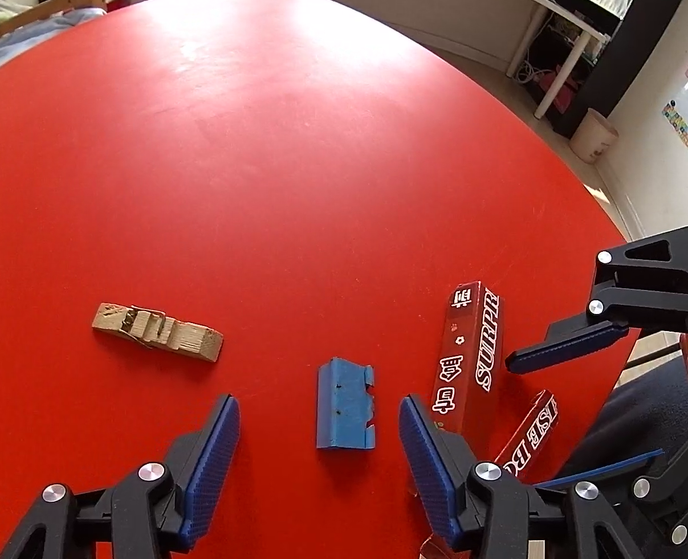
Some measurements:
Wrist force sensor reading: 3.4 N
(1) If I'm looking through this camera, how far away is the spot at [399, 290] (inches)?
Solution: 6 in
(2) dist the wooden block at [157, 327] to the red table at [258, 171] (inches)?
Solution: 4 in
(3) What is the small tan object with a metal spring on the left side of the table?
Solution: A wooden clothespin
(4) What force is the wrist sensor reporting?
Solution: The wrist force sensor reports 3.4 N.
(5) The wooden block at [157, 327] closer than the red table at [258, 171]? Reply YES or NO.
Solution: YES
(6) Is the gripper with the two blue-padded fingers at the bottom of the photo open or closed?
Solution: Open
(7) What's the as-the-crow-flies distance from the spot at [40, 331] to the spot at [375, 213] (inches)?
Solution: 7 in
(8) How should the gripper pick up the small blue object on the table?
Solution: Close the fingers gently on its two long sides and lift it straight up.
